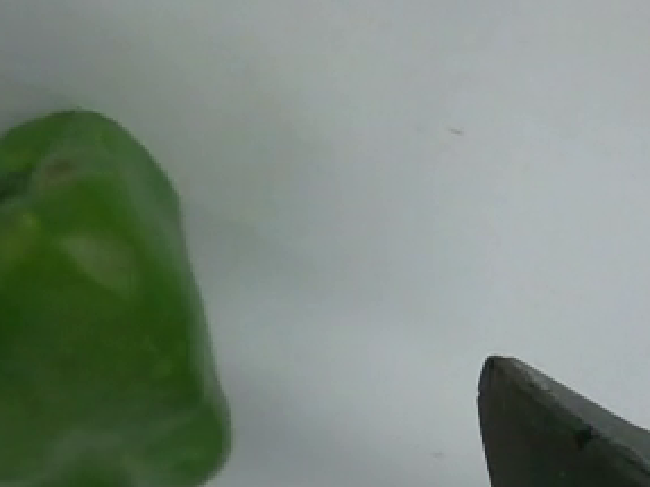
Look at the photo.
1. Depth to the spot at (300, 121), please.
20.4 cm or so.
2. I want to know how far the spot at (143, 304) is from the spot at (542, 327).
Roughly 11.8 cm in a straight line.
3. How far is it from the spot at (562, 1) over to the spot at (300, 121)?
It comes to 6.1 cm.
4. Seen from the camera, which is farther off, the spot at (542, 327) or the spot at (84, 263)?
The spot at (542, 327) is the more distant one.
5. Estimate the true distance between the spot at (250, 71) and the spot at (84, 263).
Around 7.0 cm, point to point.
6. Determine whether the spot at (250, 71) is positioned farther from the camera than the spot at (132, 372). Write 1 for yes and 0 for no.
1
